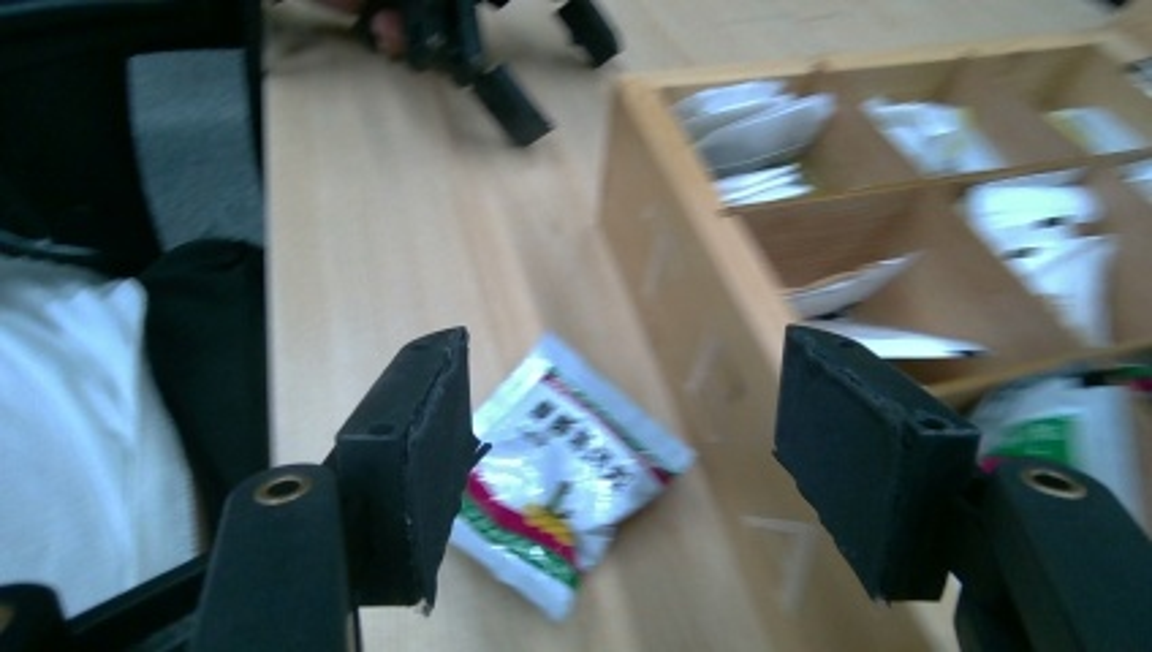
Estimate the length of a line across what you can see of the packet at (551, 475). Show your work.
Physical size ≈ 6.9 cm
Edge pixels: (481, 562), (620, 392)
Apparent size = √((620 − 481)² + (562 − 392)²) = 220 px
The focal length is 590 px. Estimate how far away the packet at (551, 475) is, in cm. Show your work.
Depth = focal length × physical size / apparent size = 590 × 6.9 / 220 = 18.5 cm
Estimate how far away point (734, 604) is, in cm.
17.9
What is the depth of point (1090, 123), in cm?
25.6
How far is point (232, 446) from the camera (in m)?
0.249
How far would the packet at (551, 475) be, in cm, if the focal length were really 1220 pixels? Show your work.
Depth = focal length × physical size / apparent size = 1220 × 6.9 / 220 = 38.3 cm
